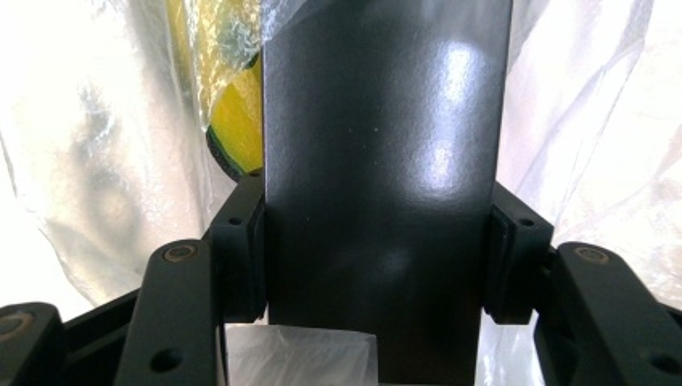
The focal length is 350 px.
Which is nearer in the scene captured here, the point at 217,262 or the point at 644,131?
the point at 217,262

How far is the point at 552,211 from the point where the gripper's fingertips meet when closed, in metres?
0.084

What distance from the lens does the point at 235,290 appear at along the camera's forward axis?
0.082m

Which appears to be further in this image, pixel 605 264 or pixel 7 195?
pixel 7 195

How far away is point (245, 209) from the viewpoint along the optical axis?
3.29 inches

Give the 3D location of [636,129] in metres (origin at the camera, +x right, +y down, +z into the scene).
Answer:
(0.117, -0.025, 0.137)

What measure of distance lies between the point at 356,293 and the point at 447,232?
0.091 ft

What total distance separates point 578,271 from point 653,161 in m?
0.110

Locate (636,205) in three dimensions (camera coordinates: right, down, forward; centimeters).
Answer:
(12.0, 0.5, 14.1)

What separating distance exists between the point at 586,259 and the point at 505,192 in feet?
0.092

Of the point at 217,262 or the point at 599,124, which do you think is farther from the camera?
the point at 599,124

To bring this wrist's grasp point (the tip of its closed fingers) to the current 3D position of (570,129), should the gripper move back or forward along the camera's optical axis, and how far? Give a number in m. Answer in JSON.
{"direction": "forward", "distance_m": 0.027}

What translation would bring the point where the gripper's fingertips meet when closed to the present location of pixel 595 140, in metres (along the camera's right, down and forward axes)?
(0.092, -0.023, 0.027)

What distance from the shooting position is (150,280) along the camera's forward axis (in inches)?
2.55

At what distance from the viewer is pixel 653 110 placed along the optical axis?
13.6 centimetres

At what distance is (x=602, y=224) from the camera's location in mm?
142

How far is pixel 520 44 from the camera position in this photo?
0.446 ft

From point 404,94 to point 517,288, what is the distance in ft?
0.173

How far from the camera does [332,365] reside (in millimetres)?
85

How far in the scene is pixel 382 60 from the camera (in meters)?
0.080

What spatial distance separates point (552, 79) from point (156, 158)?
161 millimetres

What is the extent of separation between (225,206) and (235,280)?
18mm

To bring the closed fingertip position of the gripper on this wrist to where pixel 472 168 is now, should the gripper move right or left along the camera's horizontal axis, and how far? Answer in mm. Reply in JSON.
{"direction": "right", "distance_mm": 22}

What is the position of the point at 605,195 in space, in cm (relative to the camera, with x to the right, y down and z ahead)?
(10.8, 0.1, 14.1)

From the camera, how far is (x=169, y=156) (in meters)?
0.140
